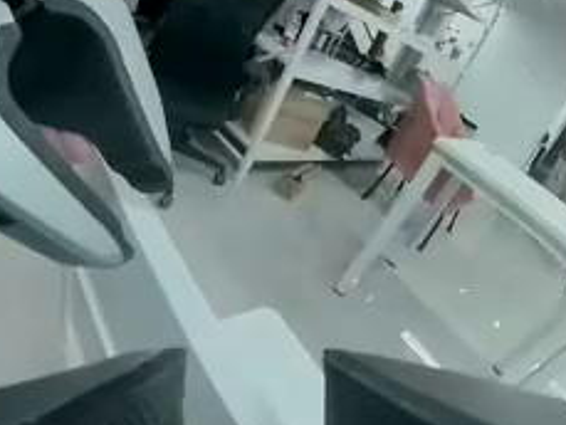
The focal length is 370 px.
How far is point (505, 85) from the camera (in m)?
5.586
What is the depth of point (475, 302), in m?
1.908
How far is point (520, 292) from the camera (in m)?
2.222
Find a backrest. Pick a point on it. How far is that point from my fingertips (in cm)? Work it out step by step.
Where the fingertips would meet: pixel (222, 342), depth ≈ 10.7 cm
Backrest: pixel (223, 3), depth ≈ 164.4 cm
Ahead = object depth − fingertip depth = 164.4 − 10.7 = 153.7 cm
Right of the fingertips ≈ -9.5 cm
Down from the fingertips ≈ -81.7 cm
Distance = √(ahead² + right² + down²) = √(153.7² + (-9.5)² + (-81.7)²) = 174.3 cm
